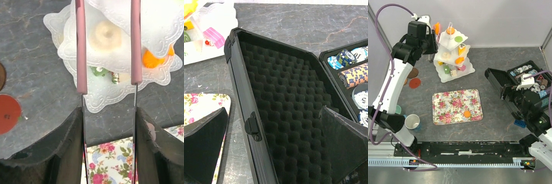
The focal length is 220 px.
3D dist pixel column 57, row 106 to the cream cake at pixel column 105, row 36 ... 8.3 inches
point-to-point distance pixel column 106, row 169–pixel column 106, row 50 ... 10.5 inches
farthest of pixel column 57, row 106 and the cream cake at pixel column 105, row 36 ... pixel column 57, row 106
distance pixel column 181, row 9 to pixel column 149, row 54 ... 4.5 inches
point-to-point distance pixel column 90, row 156–pixel column 60, row 91 ... 6.2 inches
